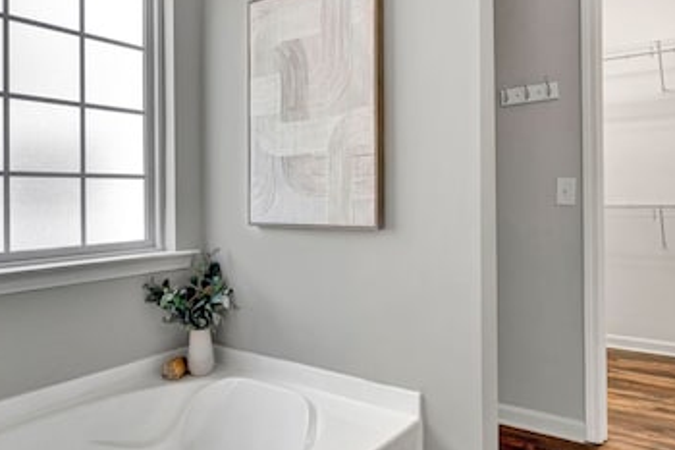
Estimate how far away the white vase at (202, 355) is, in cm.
216.8
